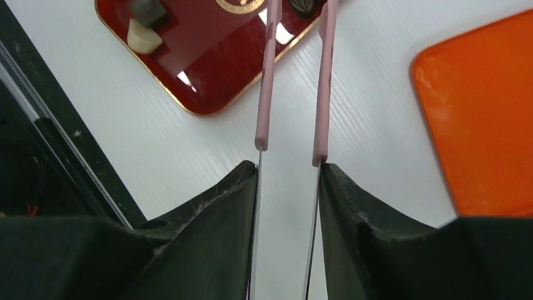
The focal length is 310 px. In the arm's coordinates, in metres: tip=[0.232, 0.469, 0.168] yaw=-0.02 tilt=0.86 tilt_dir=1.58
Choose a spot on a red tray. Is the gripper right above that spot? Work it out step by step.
Red tray: at (204, 65)
Spot straight below the gripper: (294, 144)
Offset right in the image ≈ -0.091 m
Offset up in the image ≈ 0.078 m
Image right, in the arm's axes = (cos(yaw), sin(yaw)) = (cos(-0.02), sin(-0.02)) = (1.000, -0.020)
Image up, in the arm's axes = (-sin(yaw), cos(yaw)) = (0.020, 1.000)
Move = offset right × image right + offset up × image up = -0.091 × (1.000, -0.020) + 0.078 × (0.020, 1.000) = (-0.089, 0.080) m
Goal = tip + move = (0.232, 0.469) + (-0.089, 0.080) = (0.143, 0.549) m
Distance to move = √((-0.089)² + 0.080²) = 0.120 m
Lined up (within 0.02 m)? 0.120 ≥ 0.02, so no
